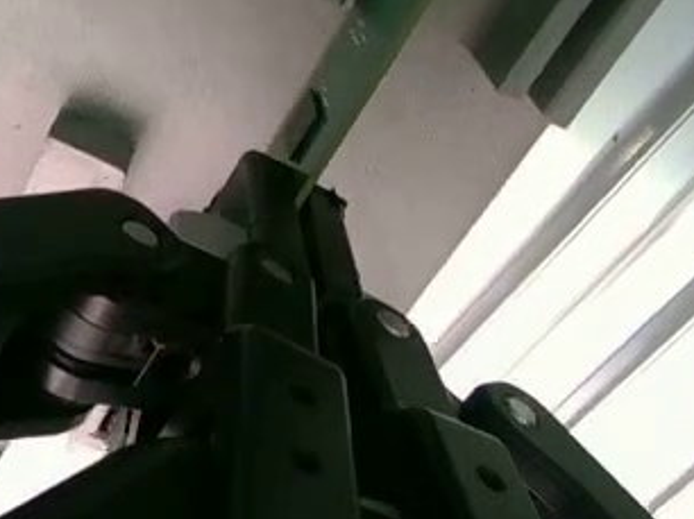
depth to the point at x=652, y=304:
22.6 cm
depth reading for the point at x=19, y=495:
24.2 cm
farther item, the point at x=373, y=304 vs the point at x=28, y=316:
The point at x=373, y=304
